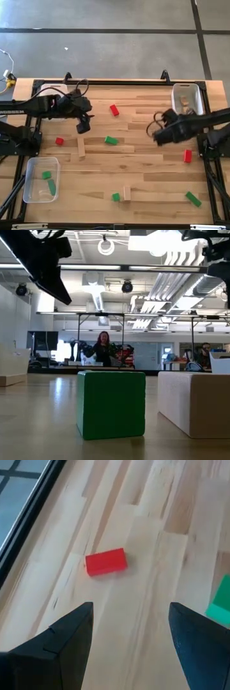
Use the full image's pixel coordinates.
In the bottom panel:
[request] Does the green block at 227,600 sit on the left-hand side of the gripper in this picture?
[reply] No.
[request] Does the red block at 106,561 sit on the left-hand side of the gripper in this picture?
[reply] Yes.
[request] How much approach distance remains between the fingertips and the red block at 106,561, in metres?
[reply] About 0.203 metres.
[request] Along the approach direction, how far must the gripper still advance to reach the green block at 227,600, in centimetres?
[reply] About 13.1 centimetres.
